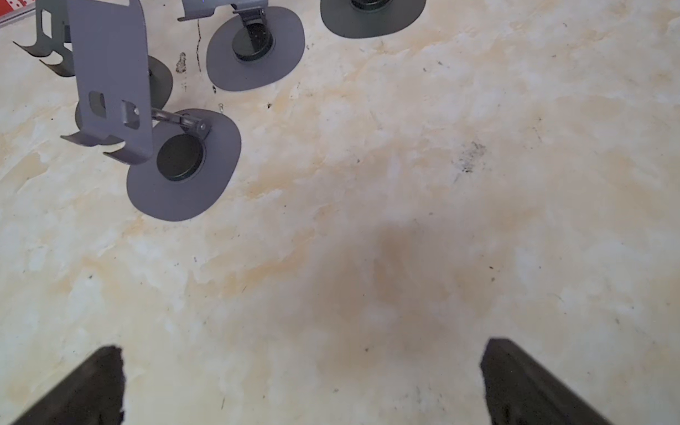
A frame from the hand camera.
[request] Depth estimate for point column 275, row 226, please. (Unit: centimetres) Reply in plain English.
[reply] The estimated depth of point column 275, row 226 from the camera is 22.7 cm.
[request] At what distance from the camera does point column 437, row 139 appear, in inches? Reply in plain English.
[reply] From where the picture was taken, point column 437, row 139 is about 9.1 in away.
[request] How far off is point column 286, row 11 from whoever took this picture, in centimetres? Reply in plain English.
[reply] The distance between the lens and point column 286, row 11 is 29.1 cm.
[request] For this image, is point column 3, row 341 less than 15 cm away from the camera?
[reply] No
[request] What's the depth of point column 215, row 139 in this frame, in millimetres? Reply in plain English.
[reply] In camera coordinates, point column 215, row 139 has a depth of 256 mm.
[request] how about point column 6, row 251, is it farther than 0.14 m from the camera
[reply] Yes
